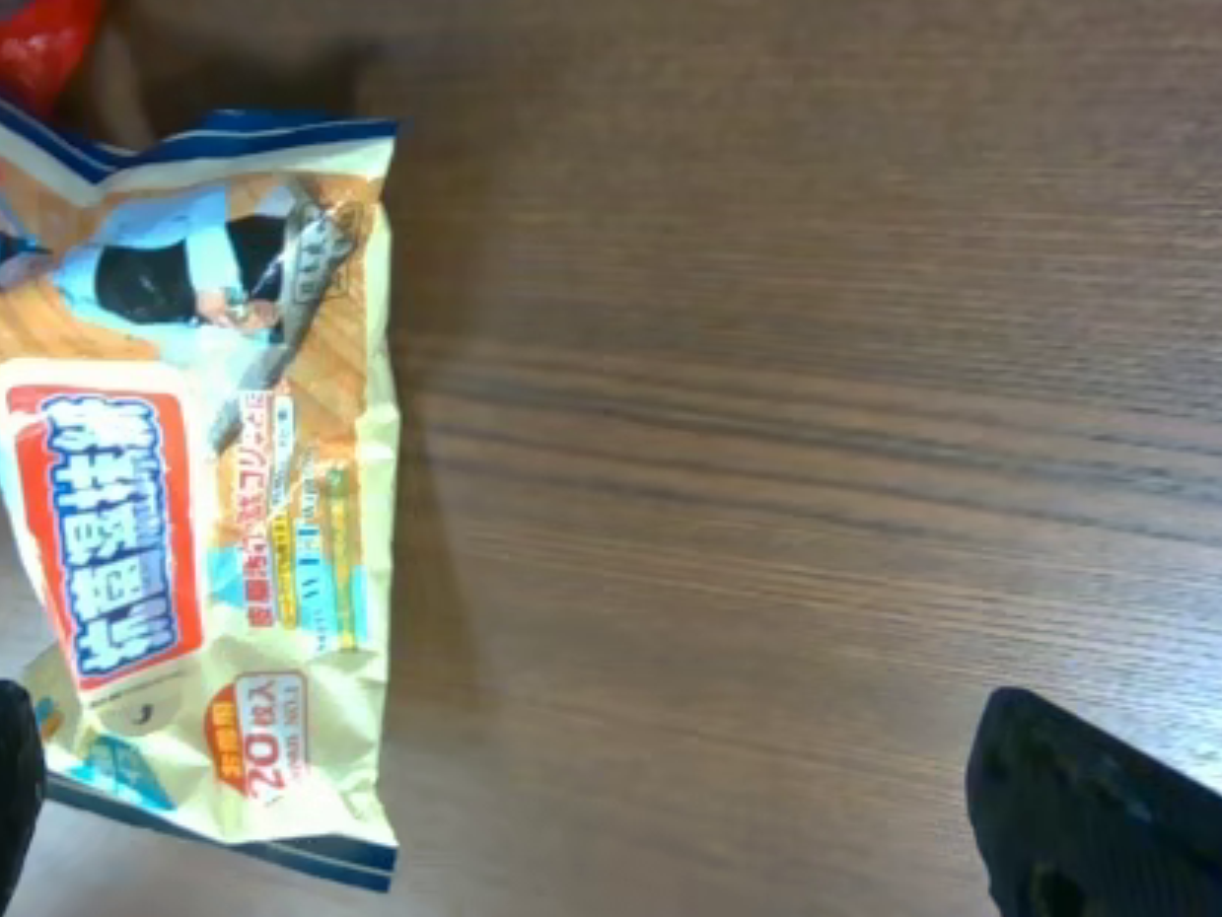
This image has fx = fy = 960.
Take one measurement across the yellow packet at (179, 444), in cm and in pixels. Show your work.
Real span ≈ 18.4 cm
Edge pixels: (176, 138), (183, 827)
Apparent span = √((183 - 176)² + (827 - 138)²) = 689 px
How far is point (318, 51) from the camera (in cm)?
25.5
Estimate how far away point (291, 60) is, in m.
0.258
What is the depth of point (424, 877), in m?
0.310
